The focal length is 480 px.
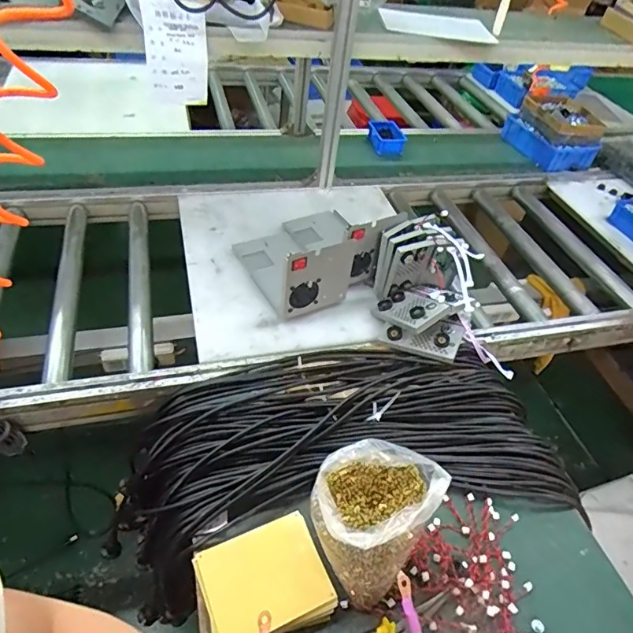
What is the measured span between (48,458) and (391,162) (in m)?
1.40

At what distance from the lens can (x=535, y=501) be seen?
0.79m

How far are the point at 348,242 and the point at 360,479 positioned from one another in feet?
1.52

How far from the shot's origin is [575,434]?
1772 mm

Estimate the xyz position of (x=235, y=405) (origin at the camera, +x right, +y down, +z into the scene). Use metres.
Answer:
(-0.136, 0.150, 0.809)

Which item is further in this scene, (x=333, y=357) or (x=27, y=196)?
(x=27, y=196)

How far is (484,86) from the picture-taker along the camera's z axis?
2.15 m

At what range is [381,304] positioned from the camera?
103.5cm

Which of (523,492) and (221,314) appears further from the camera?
(221,314)

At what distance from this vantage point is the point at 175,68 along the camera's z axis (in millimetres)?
1075

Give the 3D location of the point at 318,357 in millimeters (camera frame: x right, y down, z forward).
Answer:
(4, 78, 926)

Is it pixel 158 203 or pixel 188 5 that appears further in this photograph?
pixel 158 203

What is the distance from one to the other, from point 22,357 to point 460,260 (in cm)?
100.9

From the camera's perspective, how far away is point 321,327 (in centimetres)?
101.0

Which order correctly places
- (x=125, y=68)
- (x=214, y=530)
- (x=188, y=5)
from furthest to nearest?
(x=125, y=68) → (x=188, y=5) → (x=214, y=530)

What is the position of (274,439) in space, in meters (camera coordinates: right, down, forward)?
(-0.068, 0.200, 0.780)

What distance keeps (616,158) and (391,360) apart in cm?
129.2

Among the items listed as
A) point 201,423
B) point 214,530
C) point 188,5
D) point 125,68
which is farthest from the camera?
point 125,68

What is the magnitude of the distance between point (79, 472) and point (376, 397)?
1108mm

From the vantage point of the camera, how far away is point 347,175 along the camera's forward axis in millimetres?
1444

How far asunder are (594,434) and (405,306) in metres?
1.23

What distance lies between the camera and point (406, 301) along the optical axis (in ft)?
3.32

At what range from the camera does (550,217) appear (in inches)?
62.47
